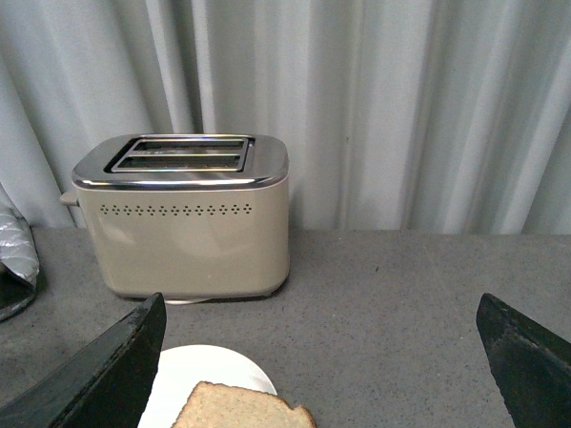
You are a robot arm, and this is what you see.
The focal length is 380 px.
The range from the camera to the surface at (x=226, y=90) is 23 inches.
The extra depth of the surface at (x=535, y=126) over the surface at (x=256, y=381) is 7 inches.
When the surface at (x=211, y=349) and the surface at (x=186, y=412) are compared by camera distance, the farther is the surface at (x=211, y=349).
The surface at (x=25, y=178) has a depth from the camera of 24 inches.
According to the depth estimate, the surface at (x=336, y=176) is 26 inches from the camera.
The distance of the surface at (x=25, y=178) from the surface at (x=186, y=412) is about 19 inches.
